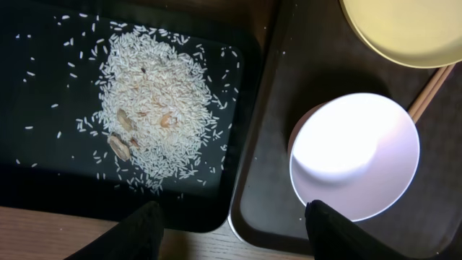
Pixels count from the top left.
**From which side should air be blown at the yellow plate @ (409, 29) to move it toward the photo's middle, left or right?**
right

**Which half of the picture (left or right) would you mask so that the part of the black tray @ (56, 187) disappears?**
left

